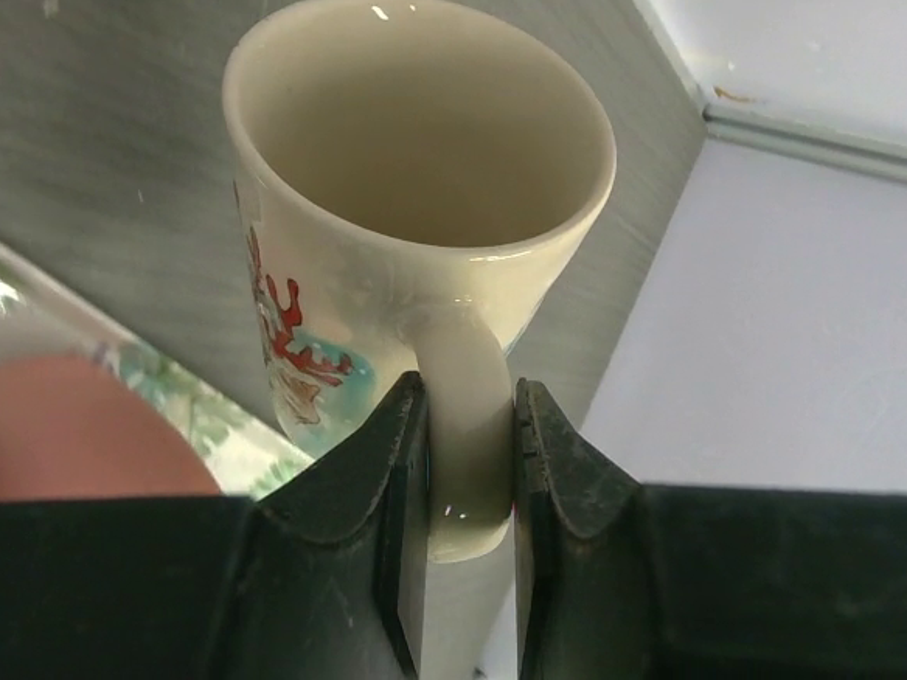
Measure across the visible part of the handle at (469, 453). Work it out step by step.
Real size ~ 5.1 cm
Edge pixels: (456, 307), (478, 555)
Size in the image = sqrt((478 - 456)**2 + (555 - 307)**2) = 249 px
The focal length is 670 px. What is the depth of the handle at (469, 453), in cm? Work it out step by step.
Depth = focal length * real size / size in the image = 670 * 5.1 / 249 = 13.7 cm
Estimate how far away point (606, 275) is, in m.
0.678
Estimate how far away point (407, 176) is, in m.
0.200
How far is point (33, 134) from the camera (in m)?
0.239
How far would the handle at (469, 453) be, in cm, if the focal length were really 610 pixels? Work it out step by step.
Depth = focal length * real size / size in the image = 610 * 5.1 / 249 = 12.5 cm
